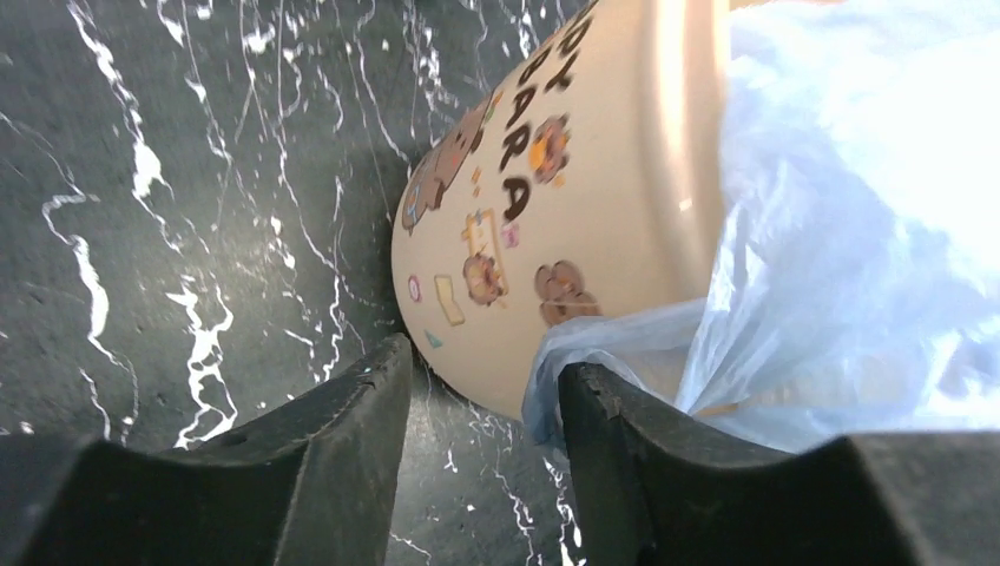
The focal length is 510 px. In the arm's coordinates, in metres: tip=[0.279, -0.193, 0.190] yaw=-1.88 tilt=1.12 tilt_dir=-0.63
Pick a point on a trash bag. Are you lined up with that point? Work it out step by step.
Trash bag: at (839, 339)
Going straight down, the gripper lands at: (320, 354)
Error right in the image ≈ 0.063 m
Error up in the image ≈ 0.001 m
Image right, in the arm's axes = (cos(yaw), sin(yaw)) = (cos(-1.88), sin(-1.88)) = (-0.304, -0.953)
Image up, in the arm's axes = (-sin(yaw), cos(yaw)) = (0.953, -0.304)
Move = error right · image right + error up · image up = 0.063 · (-0.304, -0.953) + 0.001 · (0.953, -0.304) = (-0.018, -0.060) m
New position = tip + move = (0.279, -0.193) + (-0.018, -0.060) = (0.261, -0.253) m
Length of the move = √((-0.018)² + (-0.060)²) = 0.063 m
Lined up (within 0.02 m)? 0.063 ≥ 0.02, so no
